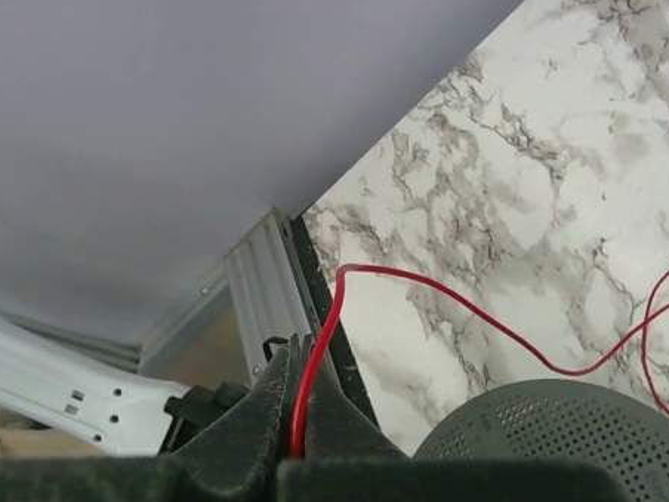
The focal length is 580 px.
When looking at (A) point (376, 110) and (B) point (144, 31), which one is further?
(A) point (376, 110)

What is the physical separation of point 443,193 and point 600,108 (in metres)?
0.14

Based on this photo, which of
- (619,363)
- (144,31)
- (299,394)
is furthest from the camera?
(144,31)

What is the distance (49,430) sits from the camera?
64.1 cm

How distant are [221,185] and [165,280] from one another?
0.16 meters

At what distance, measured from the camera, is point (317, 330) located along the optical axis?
56.8 cm

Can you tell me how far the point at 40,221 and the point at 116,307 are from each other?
6.22 inches

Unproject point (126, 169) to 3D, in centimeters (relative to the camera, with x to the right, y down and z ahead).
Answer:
(-21.2, -8.3, 59.4)

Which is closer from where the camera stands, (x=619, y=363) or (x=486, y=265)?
(x=619, y=363)

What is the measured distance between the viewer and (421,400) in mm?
451

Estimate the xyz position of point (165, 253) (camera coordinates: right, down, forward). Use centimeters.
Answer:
(-20.1, 0.4, 68.6)

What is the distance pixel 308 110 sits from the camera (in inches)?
23.75

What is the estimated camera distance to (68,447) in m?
0.64

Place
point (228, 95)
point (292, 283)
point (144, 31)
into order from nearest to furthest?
point (144, 31)
point (228, 95)
point (292, 283)

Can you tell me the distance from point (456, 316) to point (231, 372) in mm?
288

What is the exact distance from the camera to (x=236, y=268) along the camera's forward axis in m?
0.69

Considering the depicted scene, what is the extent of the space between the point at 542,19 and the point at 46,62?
429 millimetres

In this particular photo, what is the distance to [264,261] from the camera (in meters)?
0.66

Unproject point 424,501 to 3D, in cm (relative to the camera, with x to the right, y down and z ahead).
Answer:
(0.5, 1.4, 3.2)

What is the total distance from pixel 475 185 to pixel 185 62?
11.11 inches

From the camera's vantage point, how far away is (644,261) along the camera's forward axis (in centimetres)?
37.6

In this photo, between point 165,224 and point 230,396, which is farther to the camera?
point 165,224

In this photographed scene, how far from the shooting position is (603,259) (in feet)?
1.29
